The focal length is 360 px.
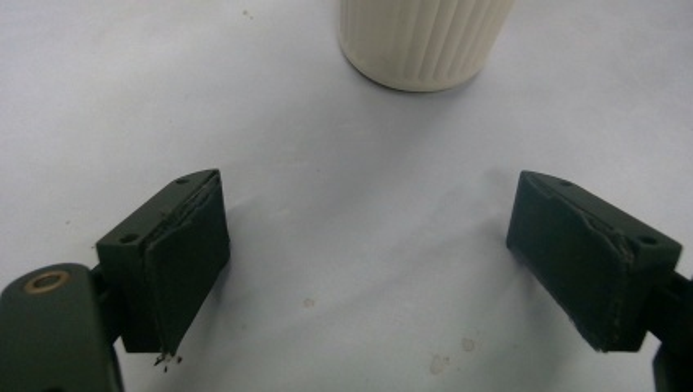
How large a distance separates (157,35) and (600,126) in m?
0.17

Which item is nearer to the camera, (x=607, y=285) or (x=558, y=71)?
(x=607, y=285)

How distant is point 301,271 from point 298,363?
0.077ft

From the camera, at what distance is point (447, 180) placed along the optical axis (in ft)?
0.37

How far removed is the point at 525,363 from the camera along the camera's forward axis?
92 millimetres

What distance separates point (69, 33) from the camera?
0.13 m

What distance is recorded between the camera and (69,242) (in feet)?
0.33

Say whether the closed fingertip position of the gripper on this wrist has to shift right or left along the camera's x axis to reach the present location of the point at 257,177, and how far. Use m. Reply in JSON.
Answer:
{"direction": "left", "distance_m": 0.038}

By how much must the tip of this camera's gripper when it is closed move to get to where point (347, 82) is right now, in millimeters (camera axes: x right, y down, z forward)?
(-10, -43, 15)

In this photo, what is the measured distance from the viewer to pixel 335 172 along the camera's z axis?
0.11m

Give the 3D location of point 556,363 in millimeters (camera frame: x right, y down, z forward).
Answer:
(55, 44, 92)

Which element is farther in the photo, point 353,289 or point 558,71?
point 558,71

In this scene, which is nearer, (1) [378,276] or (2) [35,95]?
(1) [378,276]

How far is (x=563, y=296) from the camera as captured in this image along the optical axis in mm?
71

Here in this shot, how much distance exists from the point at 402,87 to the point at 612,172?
2.91 inches

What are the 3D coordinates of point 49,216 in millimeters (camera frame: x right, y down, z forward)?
(-89, 6, 105)

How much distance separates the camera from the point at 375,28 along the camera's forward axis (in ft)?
0.36

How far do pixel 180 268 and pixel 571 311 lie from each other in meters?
0.08

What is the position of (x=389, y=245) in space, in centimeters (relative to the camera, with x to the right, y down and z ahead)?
(1.3, 1.4, 10.4)

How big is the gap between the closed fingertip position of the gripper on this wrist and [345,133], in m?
0.03

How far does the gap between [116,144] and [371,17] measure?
91mm

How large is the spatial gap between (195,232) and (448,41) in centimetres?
8.9

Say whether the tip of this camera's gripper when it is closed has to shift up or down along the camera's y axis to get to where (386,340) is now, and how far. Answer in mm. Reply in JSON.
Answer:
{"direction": "down", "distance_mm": 36}

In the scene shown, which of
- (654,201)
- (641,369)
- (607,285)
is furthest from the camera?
(654,201)

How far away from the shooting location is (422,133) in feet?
0.39

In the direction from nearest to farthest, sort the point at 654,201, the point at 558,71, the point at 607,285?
1. the point at 607,285
2. the point at 654,201
3. the point at 558,71

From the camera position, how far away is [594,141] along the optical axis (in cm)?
11.9
